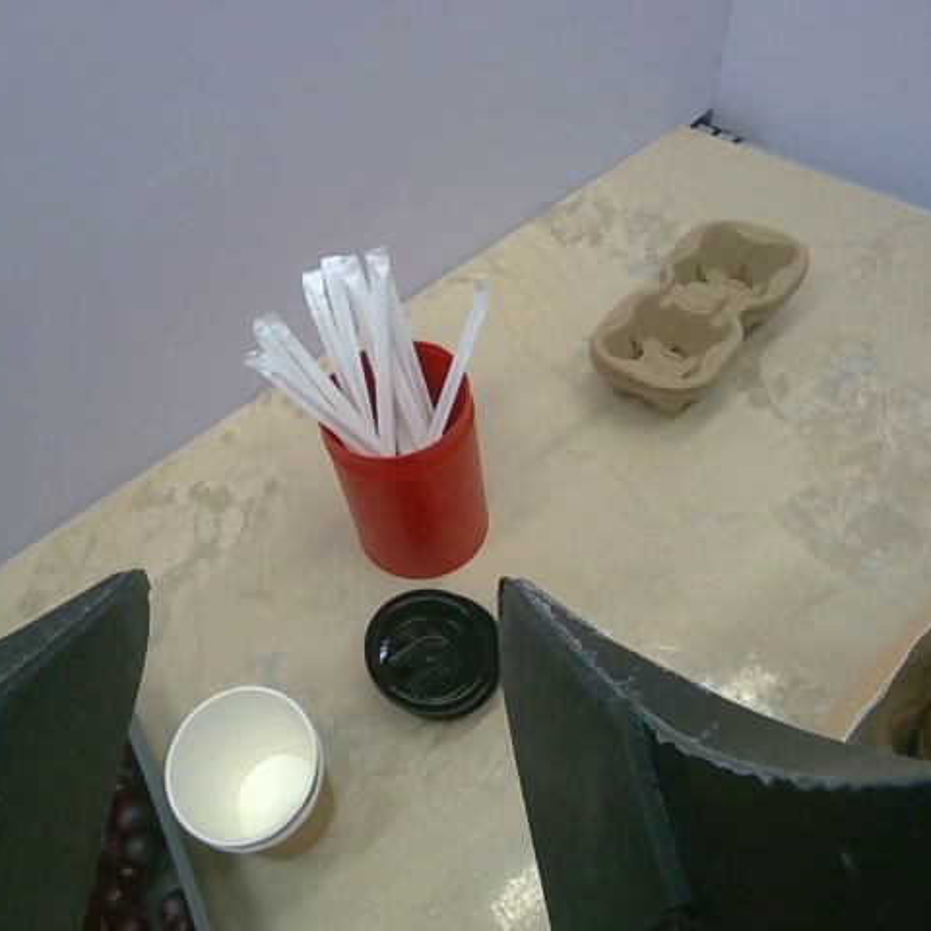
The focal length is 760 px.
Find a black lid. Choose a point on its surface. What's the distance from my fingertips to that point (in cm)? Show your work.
Where the fingertips would meet: at (319, 596), depth ≈ 14.8 cm
Black lid: at (433, 641), depth ≈ 52.2 cm
Ahead = object depth − fingertip depth = 52.2 − 14.8 = 37.4 cm
Right of the fingertips ≈ 5.8 cm
Down from the fingertips ≈ 9.2 cm
Straight-line distance = √(ahead² + right² + down²) = √(37.4² + 5.8² + 9.2²) = 38.9 cm
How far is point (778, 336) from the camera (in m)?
0.666
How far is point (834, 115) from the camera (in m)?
0.798
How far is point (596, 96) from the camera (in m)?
0.786
